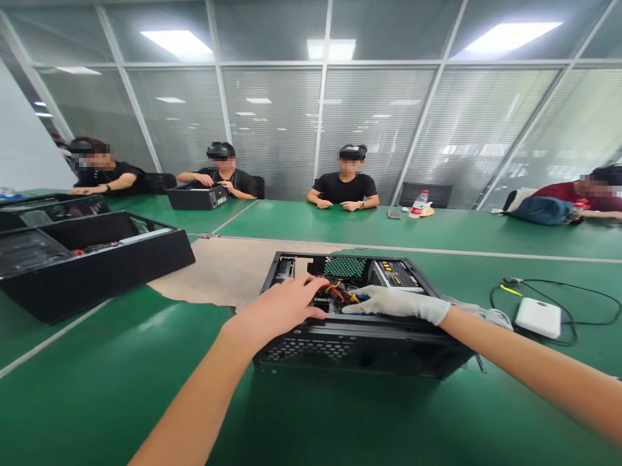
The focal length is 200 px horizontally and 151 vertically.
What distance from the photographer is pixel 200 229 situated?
3.387 ft

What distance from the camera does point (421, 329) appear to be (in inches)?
13.21

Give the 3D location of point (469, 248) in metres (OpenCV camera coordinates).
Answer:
(0.821, 0.106, 1.097)

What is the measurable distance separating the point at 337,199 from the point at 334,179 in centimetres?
20.8

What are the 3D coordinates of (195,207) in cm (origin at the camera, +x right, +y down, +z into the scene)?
(-80.8, -23.8, 138.5)

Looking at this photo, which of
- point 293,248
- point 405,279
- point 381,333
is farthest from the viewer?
point 293,248

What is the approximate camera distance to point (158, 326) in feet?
1.492

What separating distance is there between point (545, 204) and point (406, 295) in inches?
68.67

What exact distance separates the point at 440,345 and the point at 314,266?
0.339 m

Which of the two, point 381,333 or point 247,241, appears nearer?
point 381,333

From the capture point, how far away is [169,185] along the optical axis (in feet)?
8.975

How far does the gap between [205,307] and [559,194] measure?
2.766m

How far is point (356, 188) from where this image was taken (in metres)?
1.627

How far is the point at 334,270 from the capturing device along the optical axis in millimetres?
577

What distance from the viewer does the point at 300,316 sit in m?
0.275

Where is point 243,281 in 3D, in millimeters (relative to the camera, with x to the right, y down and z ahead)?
(-217, 205, 638)

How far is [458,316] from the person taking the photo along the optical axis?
0.967 feet

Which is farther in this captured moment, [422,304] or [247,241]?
[247,241]

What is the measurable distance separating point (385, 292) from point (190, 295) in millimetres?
528

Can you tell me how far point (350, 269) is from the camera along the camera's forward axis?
1.881ft

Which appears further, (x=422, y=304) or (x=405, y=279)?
(x=405, y=279)

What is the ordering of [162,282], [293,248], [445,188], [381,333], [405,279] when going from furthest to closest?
[445,188] > [293,248] > [162,282] > [405,279] > [381,333]

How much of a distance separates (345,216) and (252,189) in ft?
2.954
